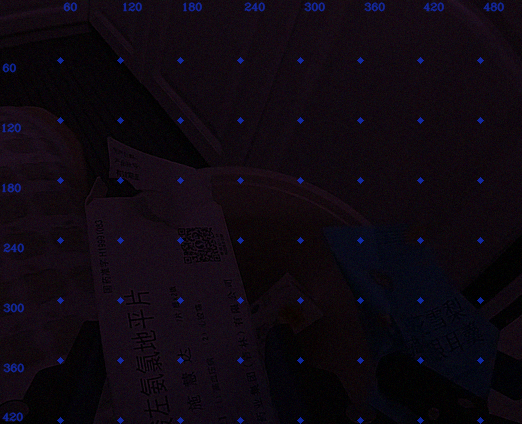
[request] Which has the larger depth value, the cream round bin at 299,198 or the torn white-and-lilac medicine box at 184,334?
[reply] cream round bin
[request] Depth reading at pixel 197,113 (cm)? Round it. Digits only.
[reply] 93
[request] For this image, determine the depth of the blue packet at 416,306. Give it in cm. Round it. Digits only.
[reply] 18
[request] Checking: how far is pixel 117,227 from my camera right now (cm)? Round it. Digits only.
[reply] 12
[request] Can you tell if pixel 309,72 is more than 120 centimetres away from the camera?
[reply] No.
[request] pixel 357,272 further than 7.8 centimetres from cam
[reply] Yes.
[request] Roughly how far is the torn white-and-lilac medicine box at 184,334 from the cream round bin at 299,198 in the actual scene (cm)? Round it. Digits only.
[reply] 28
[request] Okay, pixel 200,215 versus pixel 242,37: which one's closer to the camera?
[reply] pixel 200,215
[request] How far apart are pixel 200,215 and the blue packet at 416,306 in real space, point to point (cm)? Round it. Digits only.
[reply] 11
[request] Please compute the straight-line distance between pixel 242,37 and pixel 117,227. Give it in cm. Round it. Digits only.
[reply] 69
